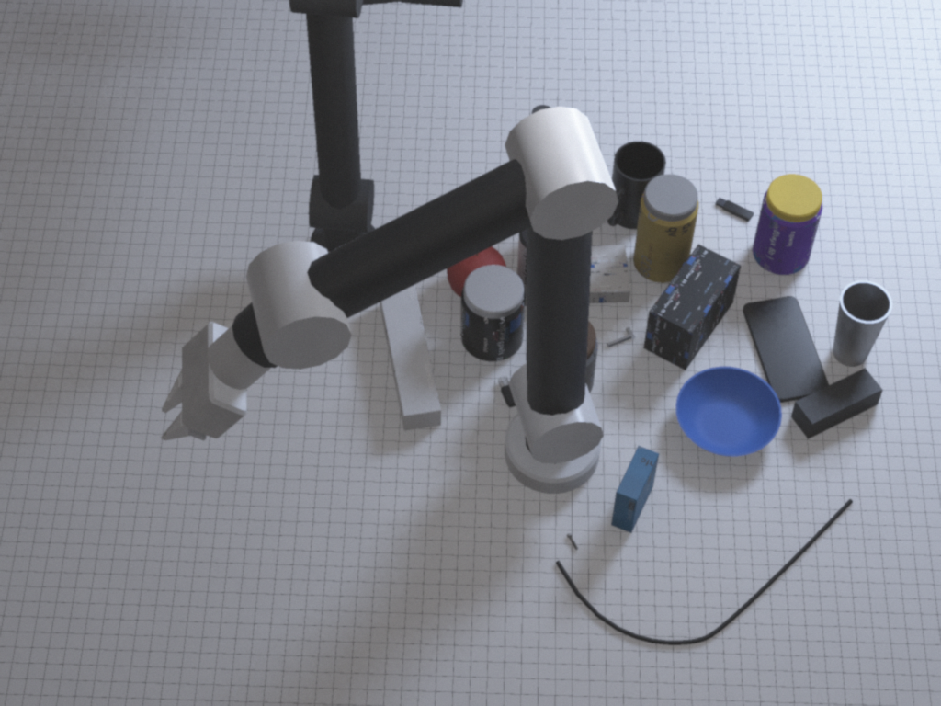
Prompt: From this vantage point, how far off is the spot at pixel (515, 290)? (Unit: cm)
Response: 243 cm

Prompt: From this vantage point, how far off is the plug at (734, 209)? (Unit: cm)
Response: 264 cm

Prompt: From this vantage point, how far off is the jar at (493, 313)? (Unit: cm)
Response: 241 cm

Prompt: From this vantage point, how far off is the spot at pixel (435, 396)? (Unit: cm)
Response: 243 cm

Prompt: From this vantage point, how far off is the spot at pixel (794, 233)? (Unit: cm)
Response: 251 cm

